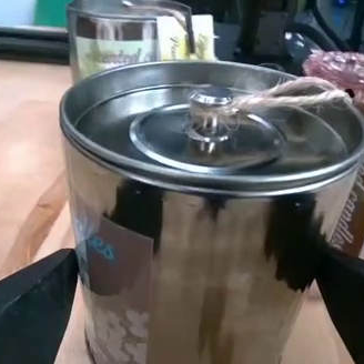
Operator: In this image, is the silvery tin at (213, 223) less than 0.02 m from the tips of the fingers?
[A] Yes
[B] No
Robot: B
